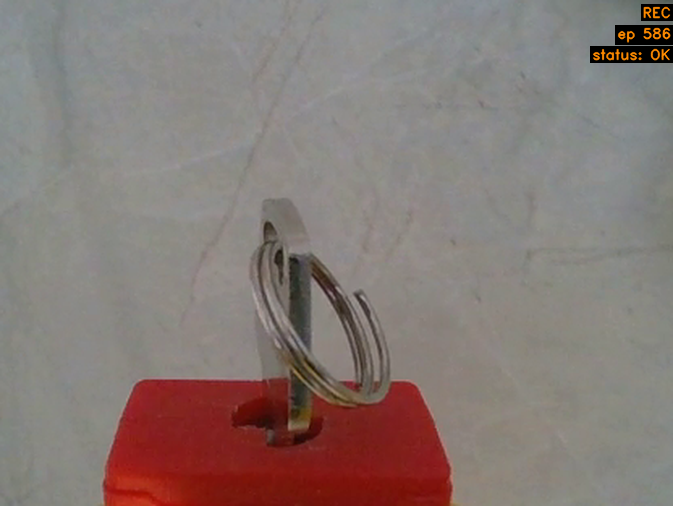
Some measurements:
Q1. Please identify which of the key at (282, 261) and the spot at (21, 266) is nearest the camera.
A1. That would be the key at (282, 261).

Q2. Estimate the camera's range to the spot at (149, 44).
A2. About 146 millimetres.

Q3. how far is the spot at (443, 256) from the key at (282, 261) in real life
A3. It's about 62 millimetres.

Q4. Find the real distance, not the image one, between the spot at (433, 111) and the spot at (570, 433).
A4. That's roughly 66 millimetres.

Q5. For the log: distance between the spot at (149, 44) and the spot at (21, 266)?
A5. My estimate is 62 millimetres.

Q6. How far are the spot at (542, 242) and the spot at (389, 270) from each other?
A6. 29 millimetres

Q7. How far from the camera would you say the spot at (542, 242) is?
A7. It's 123 millimetres away.

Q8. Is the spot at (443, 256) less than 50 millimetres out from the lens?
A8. no

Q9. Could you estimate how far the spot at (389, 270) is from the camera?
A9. Approximately 130 millimetres.

